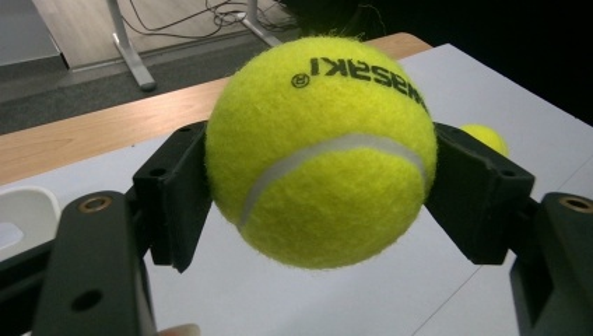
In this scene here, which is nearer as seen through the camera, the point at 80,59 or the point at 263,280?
the point at 263,280

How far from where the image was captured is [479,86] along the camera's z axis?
511 mm

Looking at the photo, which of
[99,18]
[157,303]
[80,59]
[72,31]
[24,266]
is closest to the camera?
[24,266]

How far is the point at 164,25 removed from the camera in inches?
74.13

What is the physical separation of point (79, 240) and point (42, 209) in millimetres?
161

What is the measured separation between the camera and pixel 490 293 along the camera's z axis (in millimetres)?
266

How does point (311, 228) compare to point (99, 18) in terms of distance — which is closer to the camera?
point (311, 228)

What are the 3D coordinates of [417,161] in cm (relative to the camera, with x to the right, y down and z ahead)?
(3.2, -0.1, 7.9)

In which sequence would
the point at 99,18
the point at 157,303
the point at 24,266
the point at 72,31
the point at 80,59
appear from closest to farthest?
the point at 24,266
the point at 157,303
the point at 80,59
the point at 72,31
the point at 99,18

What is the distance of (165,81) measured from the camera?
4.953 ft

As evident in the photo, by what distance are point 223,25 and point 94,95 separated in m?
0.977

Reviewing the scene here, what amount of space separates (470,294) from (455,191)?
226 millimetres

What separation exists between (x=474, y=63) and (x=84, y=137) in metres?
0.640

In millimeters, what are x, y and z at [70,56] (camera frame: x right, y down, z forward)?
(-1155, -570, 1545)

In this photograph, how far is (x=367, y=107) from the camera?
7.3cm

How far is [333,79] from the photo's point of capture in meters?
0.074

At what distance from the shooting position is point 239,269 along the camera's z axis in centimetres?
25.3

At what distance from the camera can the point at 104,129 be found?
364mm

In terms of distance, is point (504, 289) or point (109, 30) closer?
point (504, 289)

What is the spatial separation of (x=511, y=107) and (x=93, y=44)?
195.7 cm

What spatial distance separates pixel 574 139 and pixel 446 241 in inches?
12.75

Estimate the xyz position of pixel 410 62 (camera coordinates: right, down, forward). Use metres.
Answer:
(0.205, -0.186, 0.535)

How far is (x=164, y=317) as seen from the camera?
0.222m
